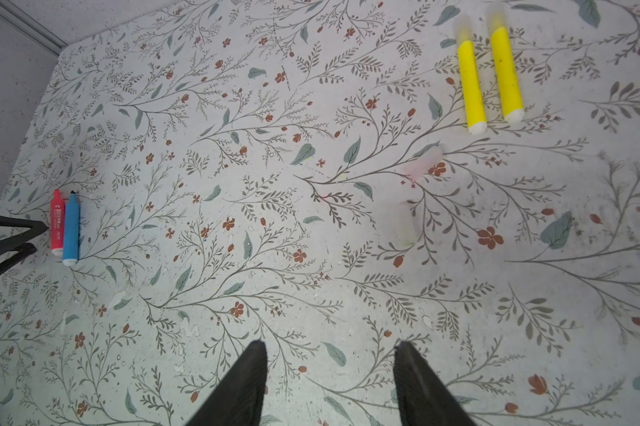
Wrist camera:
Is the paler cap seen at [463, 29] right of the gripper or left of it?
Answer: From the hand's current position, the paler cap seen at [463, 29] is to the right.
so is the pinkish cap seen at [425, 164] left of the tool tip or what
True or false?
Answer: False.
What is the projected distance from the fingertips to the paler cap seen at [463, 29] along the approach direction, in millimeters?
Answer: The approach depth from the fingertips to the paler cap seen at [463, 29] is about 270 mm.
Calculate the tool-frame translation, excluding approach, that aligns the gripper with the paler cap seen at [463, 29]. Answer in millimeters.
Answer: The sideways and vertical offset from the gripper's axis to the paler cap seen at [463, 29] is 152 mm right and 136 mm up.
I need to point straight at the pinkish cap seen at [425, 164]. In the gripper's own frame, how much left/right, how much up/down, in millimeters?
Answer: The alignment correction needed for the pinkish cap seen at [425, 164] in gripper coordinates is 95 mm right and 21 mm up.
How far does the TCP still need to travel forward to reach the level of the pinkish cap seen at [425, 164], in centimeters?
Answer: Counting only the direction the gripper points, the pinkish cap seen at [425, 164] is ahead of the jaw tips by 17.1 cm.
